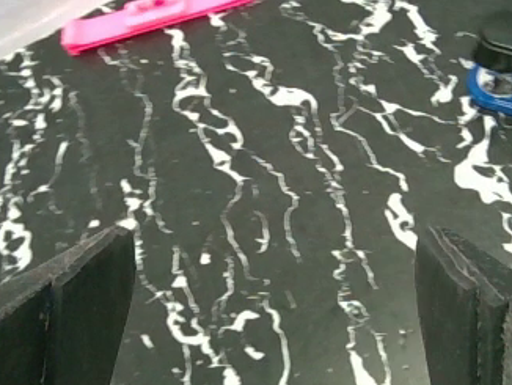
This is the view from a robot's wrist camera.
(1) If something struck the pink bar on its left as seen in the photo, would the pink bar move toward the edge or the middle of the frame?
Solution: the middle
(2) After a quarter turn to the right, which edge would the pink bar be closer to, the top or bottom?
Solution: top
